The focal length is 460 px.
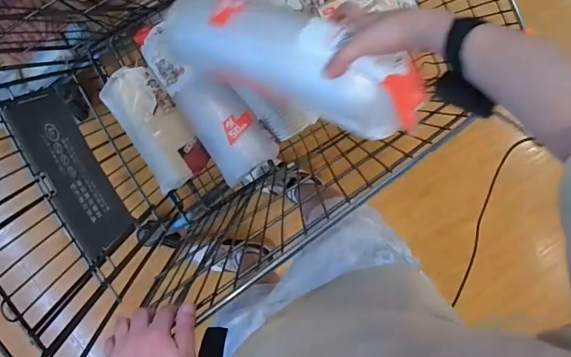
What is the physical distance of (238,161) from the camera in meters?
0.87

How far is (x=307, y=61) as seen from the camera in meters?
0.52

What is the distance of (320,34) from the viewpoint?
0.52 m

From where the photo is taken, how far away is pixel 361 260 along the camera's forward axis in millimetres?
606

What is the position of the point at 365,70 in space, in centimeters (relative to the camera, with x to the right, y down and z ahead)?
(9.0, -12.2, 50.0)

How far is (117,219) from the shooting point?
0.70 m

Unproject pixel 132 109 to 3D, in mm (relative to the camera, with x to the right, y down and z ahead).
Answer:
(-281, -132, 807)

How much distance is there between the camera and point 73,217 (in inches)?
23.90

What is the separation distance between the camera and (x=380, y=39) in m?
0.49

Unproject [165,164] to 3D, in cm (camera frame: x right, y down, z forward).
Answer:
(-22.5, -2.8, 83.9)

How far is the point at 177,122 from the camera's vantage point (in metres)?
0.84

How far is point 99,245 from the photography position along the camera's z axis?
632 mm
